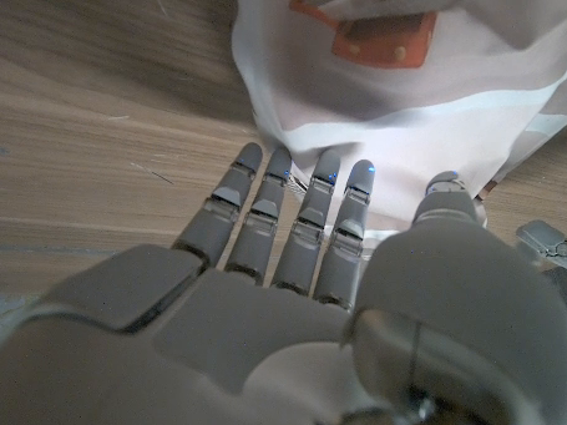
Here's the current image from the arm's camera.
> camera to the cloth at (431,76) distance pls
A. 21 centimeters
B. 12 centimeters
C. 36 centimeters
B
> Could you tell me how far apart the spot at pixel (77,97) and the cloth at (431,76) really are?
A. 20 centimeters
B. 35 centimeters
A
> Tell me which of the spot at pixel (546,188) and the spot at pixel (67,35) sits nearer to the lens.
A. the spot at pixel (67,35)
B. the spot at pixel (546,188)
A
